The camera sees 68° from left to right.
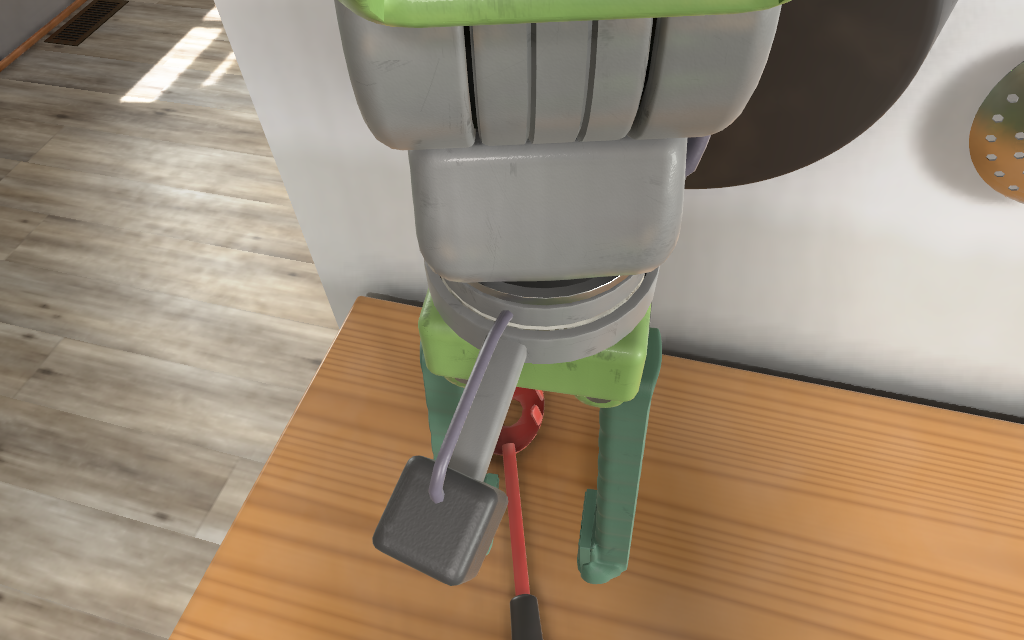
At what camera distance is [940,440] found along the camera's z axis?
55.3 centimetres

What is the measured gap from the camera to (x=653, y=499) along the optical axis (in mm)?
538

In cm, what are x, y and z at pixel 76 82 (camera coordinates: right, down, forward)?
(-144.0, -78.5, 251.8)

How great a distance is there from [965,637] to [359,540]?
1.289 ft

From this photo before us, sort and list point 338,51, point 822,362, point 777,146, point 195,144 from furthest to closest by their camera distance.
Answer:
point 195,144
point 822,362
point 338,51
point 777,146

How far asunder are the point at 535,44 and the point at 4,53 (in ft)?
10.325

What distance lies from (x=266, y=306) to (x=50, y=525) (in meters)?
0.636

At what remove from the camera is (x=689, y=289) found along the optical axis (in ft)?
1.921

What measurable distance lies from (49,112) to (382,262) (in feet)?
7.515

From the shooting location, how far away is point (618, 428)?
27.7 cm

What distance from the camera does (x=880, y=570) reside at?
1.630 ft

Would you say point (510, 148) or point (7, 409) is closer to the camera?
point (510, 148)

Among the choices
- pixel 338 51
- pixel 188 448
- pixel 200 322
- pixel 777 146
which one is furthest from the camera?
pixel 200 322

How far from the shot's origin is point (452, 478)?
0.178 m

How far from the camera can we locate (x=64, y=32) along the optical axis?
2730 mm

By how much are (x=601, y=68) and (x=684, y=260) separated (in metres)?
0.447

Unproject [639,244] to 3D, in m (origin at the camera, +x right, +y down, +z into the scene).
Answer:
(0.031, -0.018, 0.182)

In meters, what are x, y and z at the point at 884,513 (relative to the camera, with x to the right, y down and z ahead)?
(0.255, 0.132, 0.521)

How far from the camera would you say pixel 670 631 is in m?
0.481

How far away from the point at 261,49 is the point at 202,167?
1.830m

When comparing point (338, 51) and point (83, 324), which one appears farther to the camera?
point (83, 324)

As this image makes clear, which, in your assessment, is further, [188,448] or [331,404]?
[188,448]

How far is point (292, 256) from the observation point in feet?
6.359
